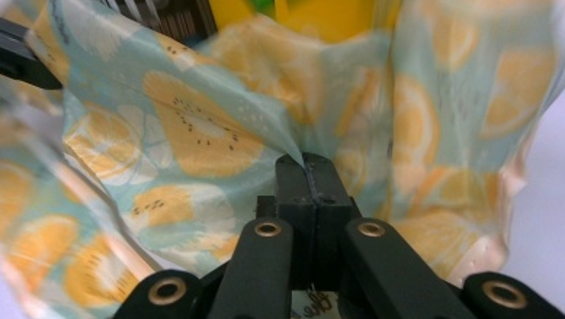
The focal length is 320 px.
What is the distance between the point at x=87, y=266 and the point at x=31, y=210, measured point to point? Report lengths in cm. ~6.3 cm
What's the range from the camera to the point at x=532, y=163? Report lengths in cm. ~16.7 cm
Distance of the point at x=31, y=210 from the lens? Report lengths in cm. ~17.4 cm
